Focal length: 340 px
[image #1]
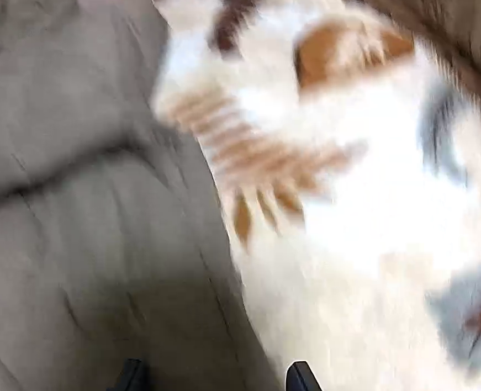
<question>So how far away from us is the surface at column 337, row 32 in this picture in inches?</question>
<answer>It's about 11.2 inches away.</answer>
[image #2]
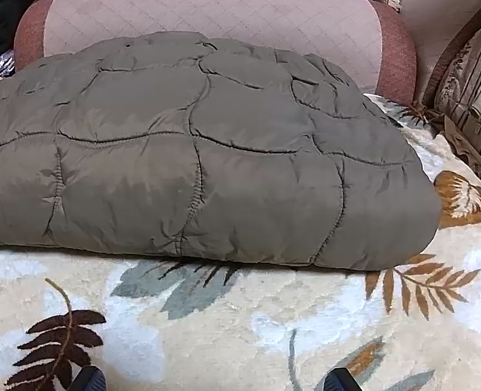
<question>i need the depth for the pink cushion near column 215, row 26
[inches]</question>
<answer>21.6 inches or so.</answer>
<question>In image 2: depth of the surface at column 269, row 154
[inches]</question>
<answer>The surface at column 269, row 154 sits about 9.1 inches away.</answer>
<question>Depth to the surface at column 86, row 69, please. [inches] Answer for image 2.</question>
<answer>Maybe 11.2 inches.</answer>
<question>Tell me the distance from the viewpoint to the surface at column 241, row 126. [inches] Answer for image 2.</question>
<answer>I'd estimate 9.5 inches.</answer>
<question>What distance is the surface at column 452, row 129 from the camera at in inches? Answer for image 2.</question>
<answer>Looks like 20.2 inches.</answer>
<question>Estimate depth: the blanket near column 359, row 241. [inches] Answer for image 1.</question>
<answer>About 6.1 inches.</answer>
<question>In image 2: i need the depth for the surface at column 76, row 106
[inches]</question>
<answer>9.1 inches or so.</answer>
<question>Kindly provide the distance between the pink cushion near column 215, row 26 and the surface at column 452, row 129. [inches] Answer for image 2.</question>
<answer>About 17.4 inches, straight-line.</answer>
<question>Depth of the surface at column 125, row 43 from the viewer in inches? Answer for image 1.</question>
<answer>The depth is 8.9 inches.</answer>
